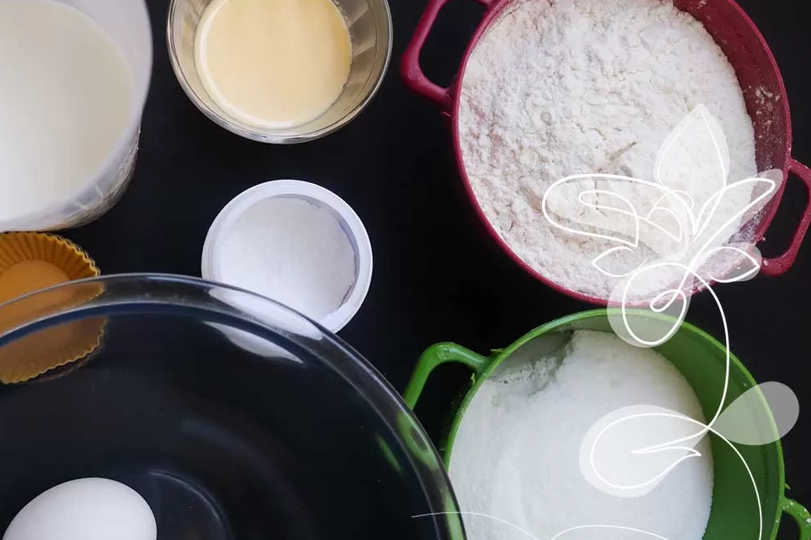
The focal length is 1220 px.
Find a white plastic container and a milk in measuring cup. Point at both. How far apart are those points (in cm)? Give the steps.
White plastic container: pixel (316, 200), depth ~ 43.9 cm
Milk in measuring cup: pixel (17, 107), depth ~ 42.8 cm
Gap across the image ~ 10.9 cm
Depth gap = 43.9 - 42.8 = 1.1 cm
Total distance = sqrt(gap across the image**2 + depth gap**2) = sqrt(10.9**2 + 1.1**2) = 11.0 cm
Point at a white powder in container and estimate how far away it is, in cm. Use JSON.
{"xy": [555, 488], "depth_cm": 43.7}
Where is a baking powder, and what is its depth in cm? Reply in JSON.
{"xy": [290, 255], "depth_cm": 44.7}
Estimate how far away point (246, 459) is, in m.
0.421
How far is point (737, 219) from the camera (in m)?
0.439
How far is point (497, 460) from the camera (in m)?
0.435
